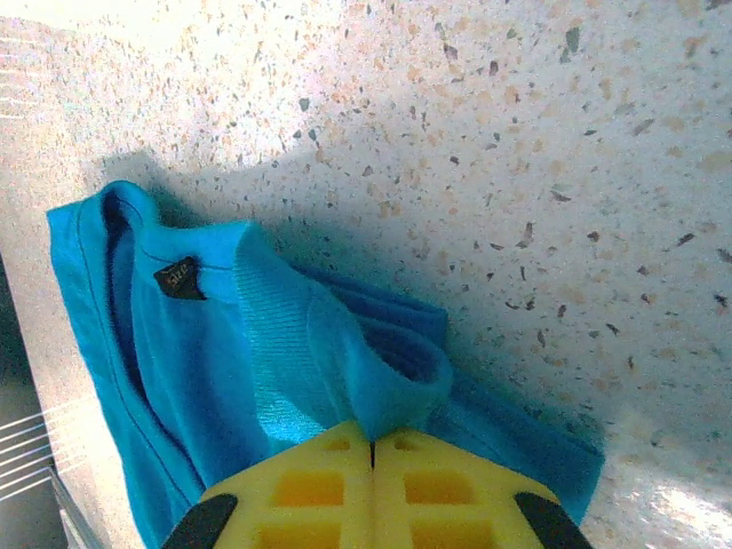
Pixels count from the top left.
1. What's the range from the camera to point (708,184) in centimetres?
6.8 centimetres
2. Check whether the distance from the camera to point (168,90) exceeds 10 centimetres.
yep
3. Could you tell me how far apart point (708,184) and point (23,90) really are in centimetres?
40.8 centimetres
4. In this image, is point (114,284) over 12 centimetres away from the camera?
yep
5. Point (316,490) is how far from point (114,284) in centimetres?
16.1 centimetres
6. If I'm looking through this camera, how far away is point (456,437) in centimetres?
10.1 centimetres
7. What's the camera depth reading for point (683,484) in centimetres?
8.0 centimetres
